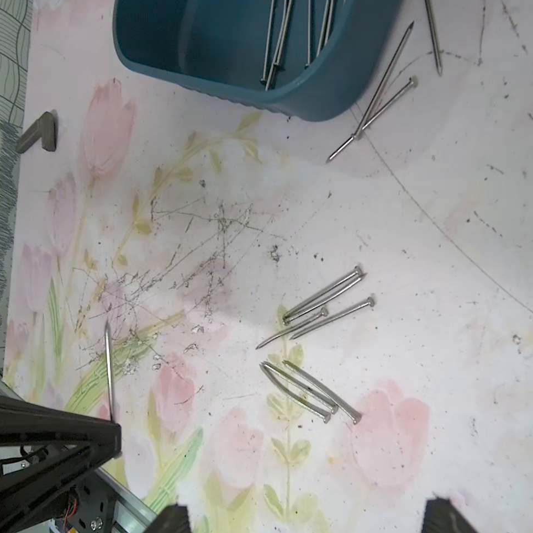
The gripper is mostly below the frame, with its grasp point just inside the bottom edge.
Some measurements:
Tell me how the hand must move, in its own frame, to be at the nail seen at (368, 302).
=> right: 0.043m / down: 0.021m / forward: 0.167m
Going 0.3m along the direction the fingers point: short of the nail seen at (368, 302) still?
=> nope
